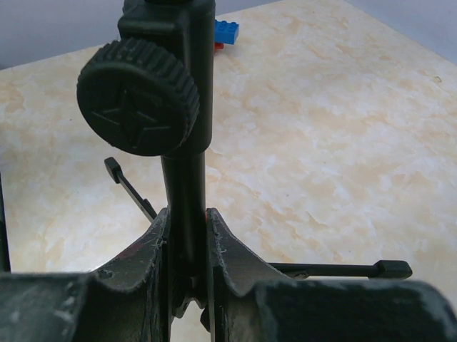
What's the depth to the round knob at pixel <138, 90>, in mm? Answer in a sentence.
Seen from the camera, the round knob at pixel <138, 90> lies at a depth of 71 millimeters.
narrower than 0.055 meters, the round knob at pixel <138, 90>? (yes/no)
yes
